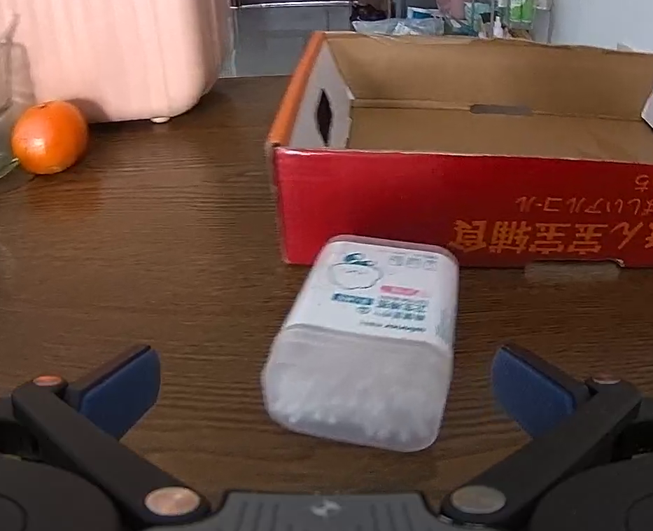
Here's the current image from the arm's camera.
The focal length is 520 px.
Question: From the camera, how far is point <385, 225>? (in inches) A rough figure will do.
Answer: Approx. 10 in.

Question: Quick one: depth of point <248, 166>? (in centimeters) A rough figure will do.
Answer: Approx. 37 cm.

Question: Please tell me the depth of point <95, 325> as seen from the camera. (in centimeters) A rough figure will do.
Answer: Approx. 25 cm.

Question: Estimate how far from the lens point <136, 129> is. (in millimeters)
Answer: Approx. 431 mm.

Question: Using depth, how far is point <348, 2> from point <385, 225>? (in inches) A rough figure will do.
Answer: Approx. 177 in.

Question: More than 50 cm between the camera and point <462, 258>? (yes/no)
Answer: No.

